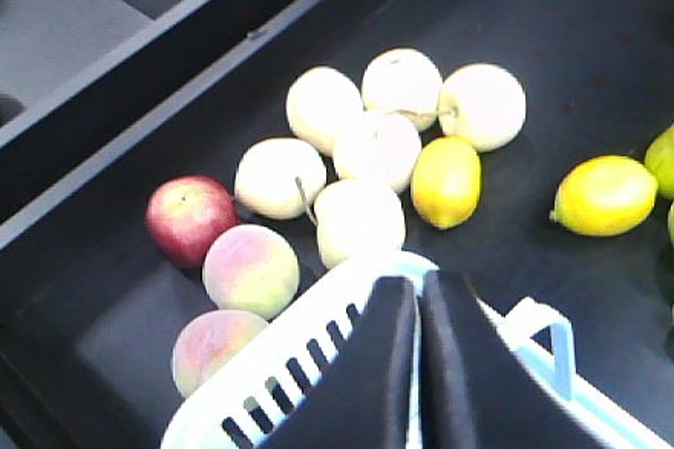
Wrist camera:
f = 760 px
Side to side, the width of the red apple is about 7.3 cm.
